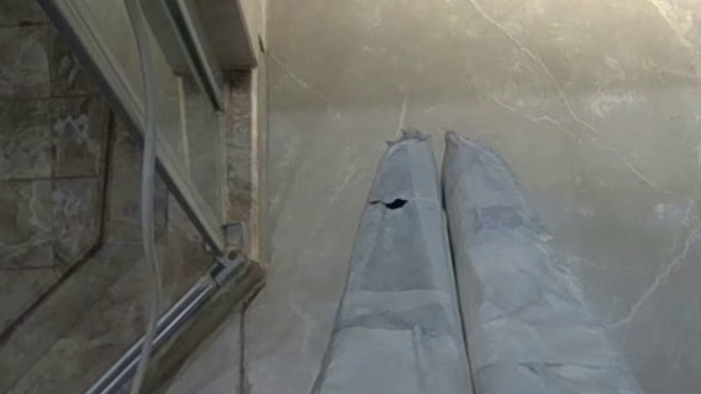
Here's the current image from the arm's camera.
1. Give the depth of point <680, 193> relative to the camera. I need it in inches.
Approximately 27.8 in.
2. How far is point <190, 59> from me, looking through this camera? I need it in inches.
Approximately 24.2 in.
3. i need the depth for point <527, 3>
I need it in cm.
Approximately 78.7 cm.
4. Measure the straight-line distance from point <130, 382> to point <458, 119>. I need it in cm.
Approximately 36.7 cm.
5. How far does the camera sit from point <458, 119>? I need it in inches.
Approximately 29.2 in.
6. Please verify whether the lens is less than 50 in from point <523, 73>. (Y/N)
Y.
